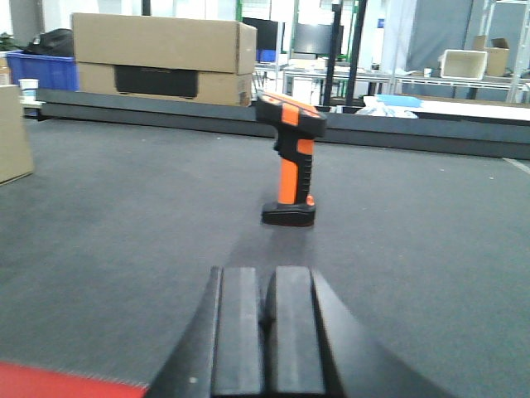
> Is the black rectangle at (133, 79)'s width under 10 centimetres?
yes
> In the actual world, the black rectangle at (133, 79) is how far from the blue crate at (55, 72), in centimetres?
about 37.4 centimetres
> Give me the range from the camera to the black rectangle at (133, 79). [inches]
about 46.1 inches
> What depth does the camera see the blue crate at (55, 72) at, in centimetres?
about 136.1 centimetres
